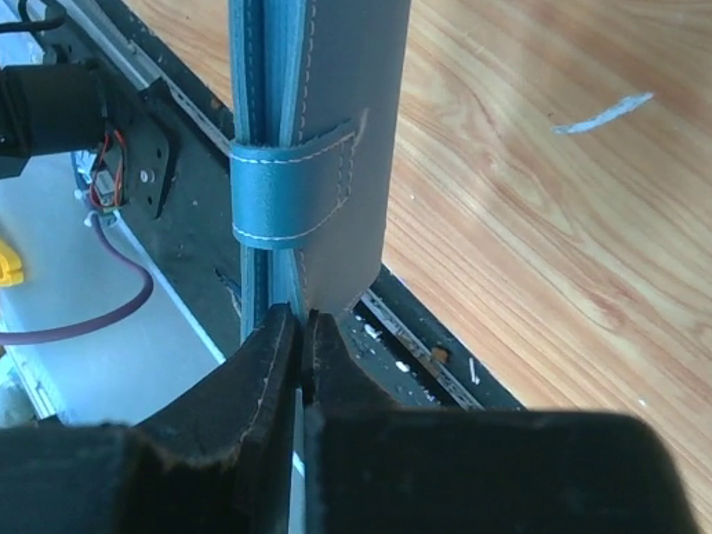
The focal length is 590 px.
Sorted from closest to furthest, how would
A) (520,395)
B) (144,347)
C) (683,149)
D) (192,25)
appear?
(683,149), (520,395), (192,25), (144,347)

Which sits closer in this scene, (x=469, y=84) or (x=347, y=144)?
(x=347, y=144)

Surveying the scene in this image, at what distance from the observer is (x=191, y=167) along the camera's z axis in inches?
14.80

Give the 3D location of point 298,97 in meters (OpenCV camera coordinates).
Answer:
(-0.011, -0.033, 0.113)

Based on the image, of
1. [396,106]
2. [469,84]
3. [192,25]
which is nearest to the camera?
[396,106]

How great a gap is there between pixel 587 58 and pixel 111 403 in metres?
0.542

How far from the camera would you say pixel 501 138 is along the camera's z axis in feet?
0.731

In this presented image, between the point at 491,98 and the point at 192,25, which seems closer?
the point at 491,98

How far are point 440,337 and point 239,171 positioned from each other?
0.182 metres

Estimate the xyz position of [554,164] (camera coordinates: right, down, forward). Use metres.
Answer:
(0.070, -0.036, 0.212)

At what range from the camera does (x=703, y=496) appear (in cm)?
20.7

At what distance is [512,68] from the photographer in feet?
0.699

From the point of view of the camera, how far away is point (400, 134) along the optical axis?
255mm

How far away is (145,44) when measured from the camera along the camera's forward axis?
38.3 centimetres

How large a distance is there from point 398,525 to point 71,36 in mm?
499

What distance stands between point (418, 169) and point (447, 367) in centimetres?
9.5

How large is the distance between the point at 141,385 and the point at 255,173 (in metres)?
0.451

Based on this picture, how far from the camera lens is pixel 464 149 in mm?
235

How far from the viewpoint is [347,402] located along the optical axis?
0.283 feet

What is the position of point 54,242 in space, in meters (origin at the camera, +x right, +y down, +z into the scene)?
(-0.308, -0.025, 0.587)

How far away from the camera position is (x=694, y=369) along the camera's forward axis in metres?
0.198

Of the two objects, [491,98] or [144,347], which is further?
[144,347]
